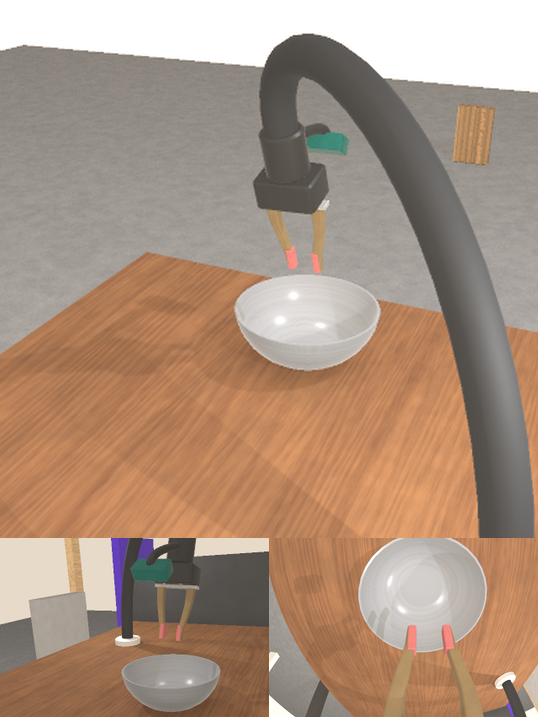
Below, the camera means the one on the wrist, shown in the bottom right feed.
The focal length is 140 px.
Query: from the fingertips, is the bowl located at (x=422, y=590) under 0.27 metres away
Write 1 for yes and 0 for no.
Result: 1
